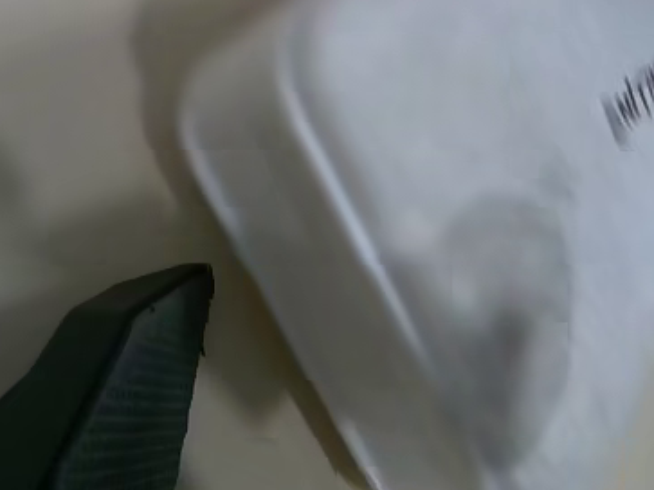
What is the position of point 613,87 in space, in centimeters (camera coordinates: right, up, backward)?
(5.6, 3.1, -13.5)

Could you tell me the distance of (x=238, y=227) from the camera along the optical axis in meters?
0.099

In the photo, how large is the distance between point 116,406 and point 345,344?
35 mm

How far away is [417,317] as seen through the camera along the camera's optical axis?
0.088 meters

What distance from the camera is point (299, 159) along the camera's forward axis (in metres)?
0.085

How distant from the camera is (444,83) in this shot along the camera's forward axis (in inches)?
3.83

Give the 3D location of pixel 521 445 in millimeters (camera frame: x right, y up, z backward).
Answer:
(26, -27, -94)

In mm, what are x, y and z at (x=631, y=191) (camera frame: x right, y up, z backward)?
(58, 10, -130)

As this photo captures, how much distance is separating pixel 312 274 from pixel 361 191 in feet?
0.049

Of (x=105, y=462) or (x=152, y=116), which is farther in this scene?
(x=152, y=116)

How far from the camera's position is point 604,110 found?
129 millimetres

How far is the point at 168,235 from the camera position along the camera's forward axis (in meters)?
0.102

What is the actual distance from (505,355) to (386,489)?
3.0 centimetres

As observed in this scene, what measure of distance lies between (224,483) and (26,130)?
0.053 meters

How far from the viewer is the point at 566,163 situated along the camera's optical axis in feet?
0.380

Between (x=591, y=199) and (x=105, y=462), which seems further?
(x=591, y=199)

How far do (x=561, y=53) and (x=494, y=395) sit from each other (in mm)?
65

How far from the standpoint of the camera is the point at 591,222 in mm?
118

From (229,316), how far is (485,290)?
0.037 metres

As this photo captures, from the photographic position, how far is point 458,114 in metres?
0.098
